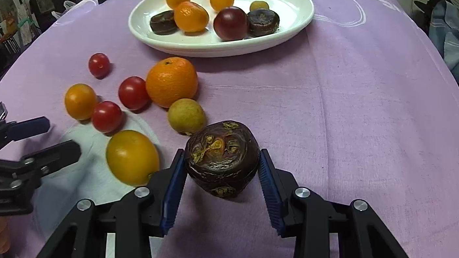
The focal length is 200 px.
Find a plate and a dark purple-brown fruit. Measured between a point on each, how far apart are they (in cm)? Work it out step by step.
Plate: pixel (293, 6), depth: about 25.7 cm
Dark purple-brown fruit: pixel (222, 152), depth: about 10.6 cm
Difference across the image: about 19.7 cm
Depth difference = 25.7 - 10.6 = 15.1 cm
Total distance = sqrt(difference across the image^2 + depth difference^2) = sqrt(19.7^2 + 15.1^2) = 24.8 cm
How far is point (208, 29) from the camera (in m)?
0.24
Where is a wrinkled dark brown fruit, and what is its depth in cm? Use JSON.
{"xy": [162, 22], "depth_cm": 23.4}
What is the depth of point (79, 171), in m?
0.14
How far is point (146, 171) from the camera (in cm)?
11.6
